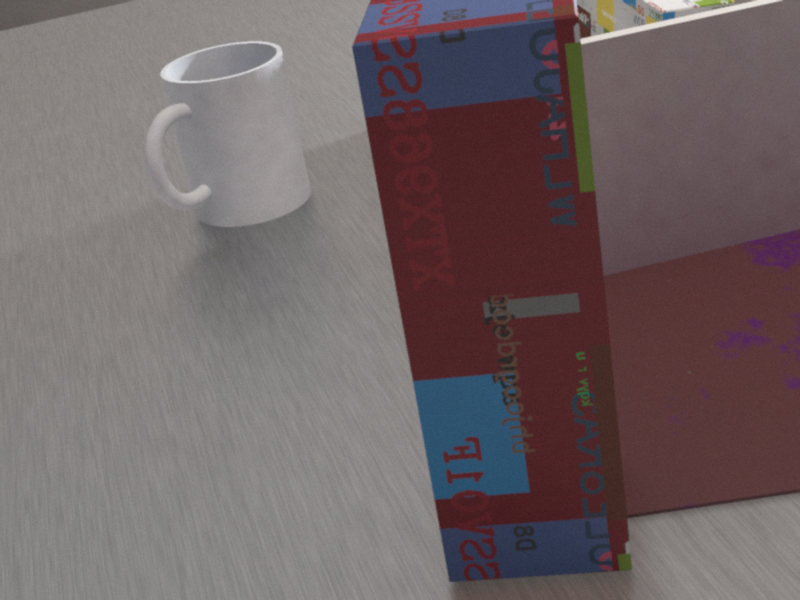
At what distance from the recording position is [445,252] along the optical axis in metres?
0.396

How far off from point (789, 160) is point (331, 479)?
0.932 ft

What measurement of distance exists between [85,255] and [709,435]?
41.8cm

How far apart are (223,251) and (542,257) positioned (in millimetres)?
385

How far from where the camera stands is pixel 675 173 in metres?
0.628

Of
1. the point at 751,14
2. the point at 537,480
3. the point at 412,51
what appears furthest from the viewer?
the point at 751,14

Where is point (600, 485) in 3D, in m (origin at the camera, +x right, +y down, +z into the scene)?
(0.067, 0.062, 0.433)

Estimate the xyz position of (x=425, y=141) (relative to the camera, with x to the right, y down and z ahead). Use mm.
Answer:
(8, -47, 380)

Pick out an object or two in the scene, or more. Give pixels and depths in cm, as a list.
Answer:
- mug [231,135]: 75.2 cm

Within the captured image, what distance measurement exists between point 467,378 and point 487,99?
0.095 meters

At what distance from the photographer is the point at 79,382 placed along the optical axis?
0.638 meters

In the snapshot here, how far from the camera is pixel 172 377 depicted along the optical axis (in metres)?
0.627

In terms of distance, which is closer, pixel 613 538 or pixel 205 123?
pixel 613 538

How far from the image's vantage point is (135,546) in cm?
51.1

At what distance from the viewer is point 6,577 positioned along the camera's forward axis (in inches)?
19.94

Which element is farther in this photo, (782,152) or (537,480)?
(782,152)

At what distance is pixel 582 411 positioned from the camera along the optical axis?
0.420 metres

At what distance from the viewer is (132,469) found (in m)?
0.561
